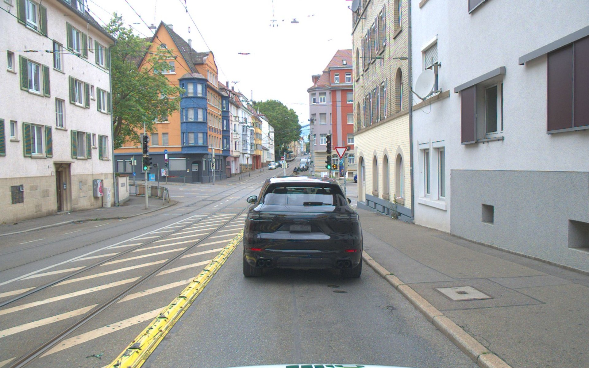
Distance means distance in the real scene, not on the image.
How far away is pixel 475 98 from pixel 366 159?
16578 millimetres

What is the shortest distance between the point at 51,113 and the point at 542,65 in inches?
946

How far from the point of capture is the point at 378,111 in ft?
78.0

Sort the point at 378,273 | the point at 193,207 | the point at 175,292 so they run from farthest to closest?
1. the point at 193,207
2. the point at 378,273
3. the point at 175,292

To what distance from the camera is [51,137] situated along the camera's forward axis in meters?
25.3

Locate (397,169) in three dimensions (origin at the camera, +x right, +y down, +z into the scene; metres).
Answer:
(4.03, -0.45, 20.32)

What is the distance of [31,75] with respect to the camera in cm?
2426

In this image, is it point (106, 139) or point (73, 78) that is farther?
point (106, 139)

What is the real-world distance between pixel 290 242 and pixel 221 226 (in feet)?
38.8

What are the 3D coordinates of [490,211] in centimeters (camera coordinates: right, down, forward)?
(429, 65, 1109)

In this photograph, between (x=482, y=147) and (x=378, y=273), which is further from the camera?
(x=482, y=147)

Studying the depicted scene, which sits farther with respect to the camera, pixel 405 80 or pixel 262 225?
pixel 405 80

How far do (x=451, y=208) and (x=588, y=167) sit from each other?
6.46 metres

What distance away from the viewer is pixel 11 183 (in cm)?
2154

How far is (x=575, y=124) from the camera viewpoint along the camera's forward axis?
7392mm

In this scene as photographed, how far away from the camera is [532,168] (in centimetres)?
887

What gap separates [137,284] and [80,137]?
24213 mm

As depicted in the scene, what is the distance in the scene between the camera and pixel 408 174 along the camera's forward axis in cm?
1856

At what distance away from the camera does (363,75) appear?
28113 millimetres

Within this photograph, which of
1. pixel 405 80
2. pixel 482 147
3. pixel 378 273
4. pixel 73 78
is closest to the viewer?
pixel 378 273

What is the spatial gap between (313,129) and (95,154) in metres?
41.9

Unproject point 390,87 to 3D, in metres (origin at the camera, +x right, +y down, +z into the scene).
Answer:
(3.91, -3.85, 21.32)

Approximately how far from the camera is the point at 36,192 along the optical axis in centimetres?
2375
